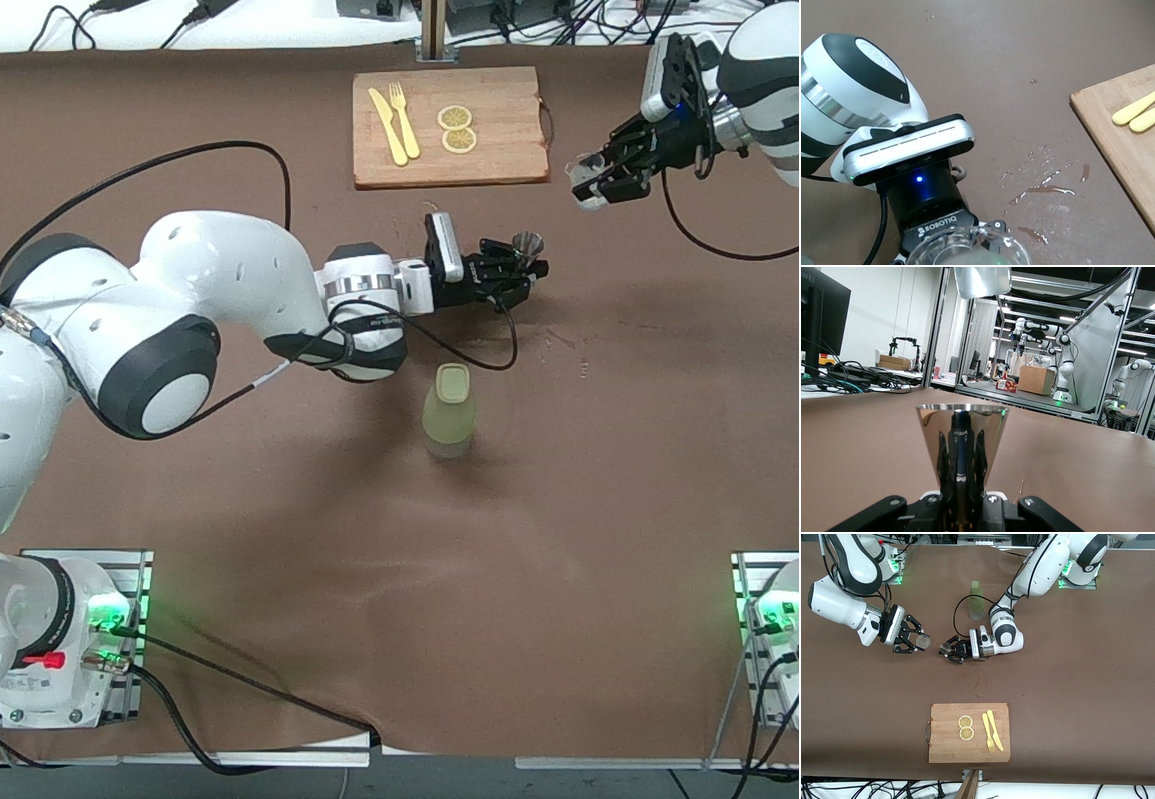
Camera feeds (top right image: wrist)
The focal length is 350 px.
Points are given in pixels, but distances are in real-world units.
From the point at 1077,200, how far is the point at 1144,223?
0.083 metres

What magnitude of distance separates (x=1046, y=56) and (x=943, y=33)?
0.767 feet

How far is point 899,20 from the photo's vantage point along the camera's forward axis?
81.8 cm

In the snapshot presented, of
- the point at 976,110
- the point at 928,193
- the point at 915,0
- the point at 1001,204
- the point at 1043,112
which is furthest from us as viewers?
the point at 915,0

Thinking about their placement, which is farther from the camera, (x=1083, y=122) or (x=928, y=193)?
(x=1083, y=122)

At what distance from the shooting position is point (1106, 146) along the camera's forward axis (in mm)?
458

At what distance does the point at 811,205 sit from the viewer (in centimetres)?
52.9

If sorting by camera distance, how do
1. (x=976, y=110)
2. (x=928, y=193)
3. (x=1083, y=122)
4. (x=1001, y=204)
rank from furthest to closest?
(x=976, y=110) > (x=1083, y=122) > (x=1001, y=204) > (x=928, y=193)

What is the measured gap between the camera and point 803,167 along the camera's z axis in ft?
1.165

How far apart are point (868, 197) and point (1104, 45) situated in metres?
0.465

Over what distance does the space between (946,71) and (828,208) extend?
1.021 feet

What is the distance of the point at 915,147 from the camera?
29.0cm

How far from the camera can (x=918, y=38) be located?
755 mm

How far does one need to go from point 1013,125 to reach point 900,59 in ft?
1.000

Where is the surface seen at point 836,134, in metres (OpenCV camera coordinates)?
(-0.130, 0.003, 0.332)

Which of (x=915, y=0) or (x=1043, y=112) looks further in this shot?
(x=915, y=0)

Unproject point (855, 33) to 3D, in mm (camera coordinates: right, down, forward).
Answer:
(-274, -222, 824)

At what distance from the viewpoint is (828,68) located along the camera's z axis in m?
0.302

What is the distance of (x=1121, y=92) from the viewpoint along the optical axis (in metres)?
0.512

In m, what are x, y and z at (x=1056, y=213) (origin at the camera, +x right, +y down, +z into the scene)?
(0.099, 0.102, 0.430)

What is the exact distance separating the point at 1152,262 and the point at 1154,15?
1.523 ft

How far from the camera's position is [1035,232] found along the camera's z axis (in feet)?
1.381

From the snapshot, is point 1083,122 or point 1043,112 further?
point 1043,112
